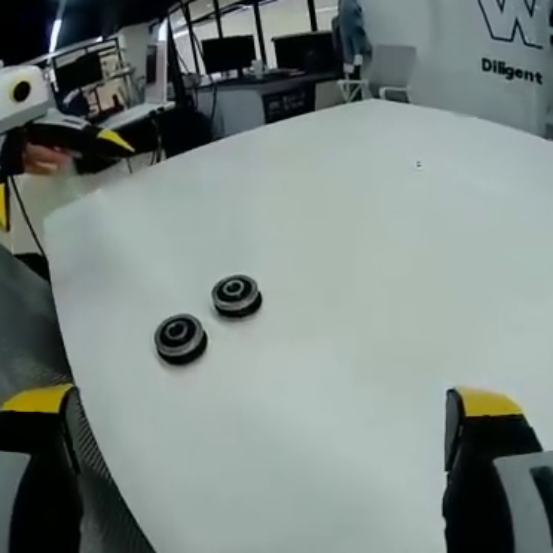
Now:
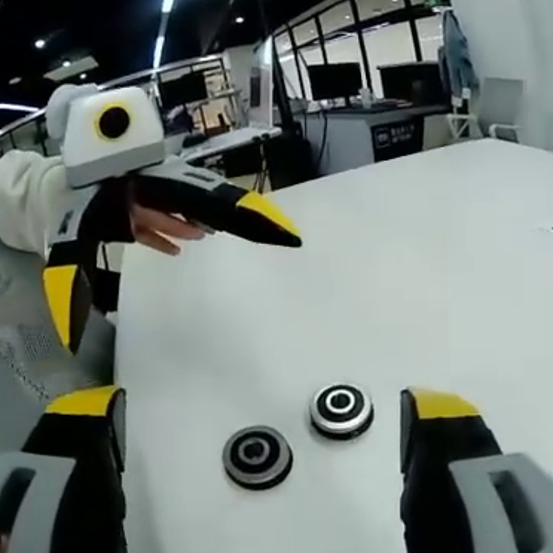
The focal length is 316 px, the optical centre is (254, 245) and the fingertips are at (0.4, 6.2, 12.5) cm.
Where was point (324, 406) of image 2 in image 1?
[222, 292]
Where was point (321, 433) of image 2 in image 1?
[223, 313]
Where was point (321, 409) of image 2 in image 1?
[220, 294]
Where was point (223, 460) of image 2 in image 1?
[154, 341]
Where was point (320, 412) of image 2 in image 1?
[219, 296]
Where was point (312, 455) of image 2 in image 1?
[219, 331]
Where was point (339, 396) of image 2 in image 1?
[233, 284]
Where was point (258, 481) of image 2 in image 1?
[181, 353]
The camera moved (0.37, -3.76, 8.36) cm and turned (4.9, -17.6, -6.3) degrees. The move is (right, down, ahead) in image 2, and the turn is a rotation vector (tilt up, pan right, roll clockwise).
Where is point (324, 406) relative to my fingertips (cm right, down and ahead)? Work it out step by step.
Match in image 1: (222, 292)
Lens distortion: too large to triangulate
Depth: about 18.0 cm
Right of the camera: about 4.5 cm
Down from the camera: about 10.4 cm
Offset = (right, down, depth) - fingertips = (4.5, 10.4, 18.0) - (0.4, 6.2, 12.5) = (4.1, 4.2, 5.5) cm
Would closing now pinch that exact spot? no
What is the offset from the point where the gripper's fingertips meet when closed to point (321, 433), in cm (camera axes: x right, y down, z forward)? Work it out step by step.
Match in image 1: (223, 313)
Lens distortion: too large to triangulate
Depth: about 17.4 cm
Right of the camera: about 4.4 cm
Down from the camera: about 12.1 cm
Offset = (right, down, depth) - fingertips = (4.4, 12.1, 17.4) - (0.4, 6.2, 12.5) = (4.0, 5.9, 4.9) cm
Would closing now pinch that exact spot? no
